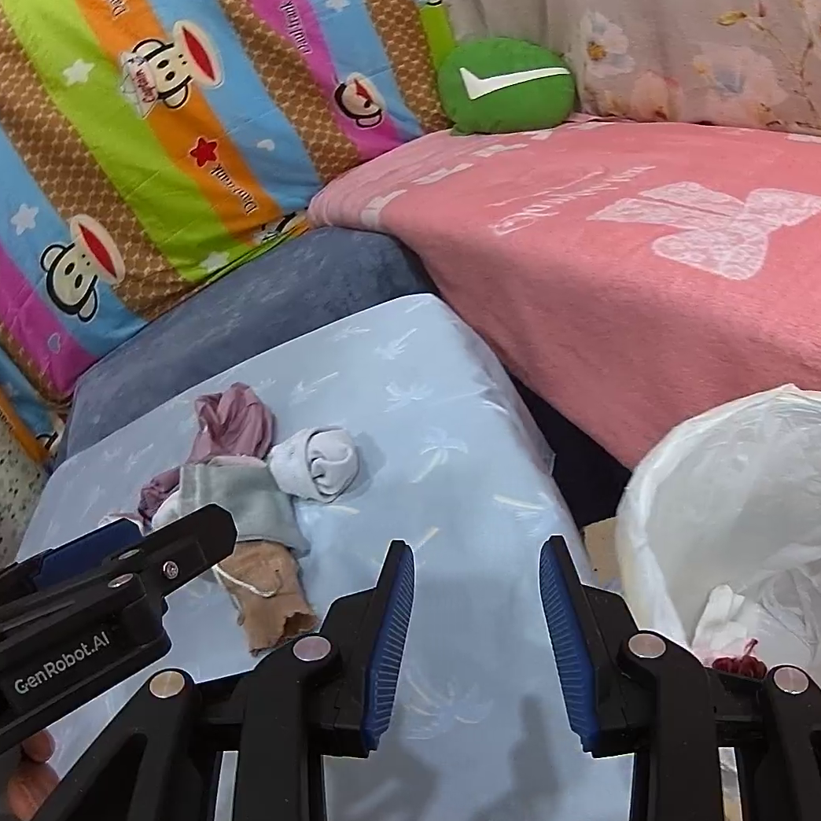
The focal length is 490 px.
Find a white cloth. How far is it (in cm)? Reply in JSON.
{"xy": [317, 462], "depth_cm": 31.7}
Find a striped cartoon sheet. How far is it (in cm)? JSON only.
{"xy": [182, 132], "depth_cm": 70.4}
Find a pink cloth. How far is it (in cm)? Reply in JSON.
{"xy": [234, 423], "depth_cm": 37.6}
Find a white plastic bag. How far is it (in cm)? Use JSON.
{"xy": [815, 526], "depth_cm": 31.7}
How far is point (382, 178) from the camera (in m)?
0.910
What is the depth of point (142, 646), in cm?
8.7
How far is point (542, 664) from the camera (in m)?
0.216
